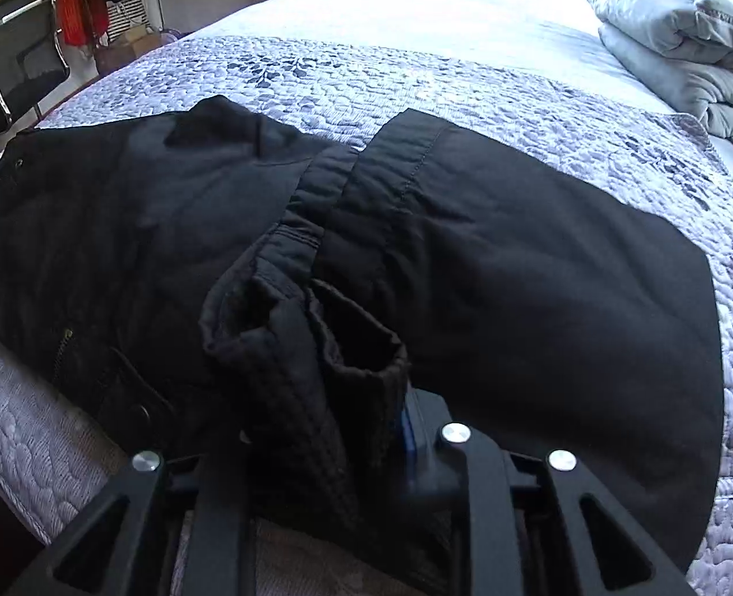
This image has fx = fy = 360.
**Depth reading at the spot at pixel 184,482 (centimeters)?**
6.6cm

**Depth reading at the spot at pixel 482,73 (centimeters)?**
46.9cm

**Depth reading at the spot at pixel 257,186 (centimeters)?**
17.7cm

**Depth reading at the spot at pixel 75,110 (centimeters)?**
38.4cm

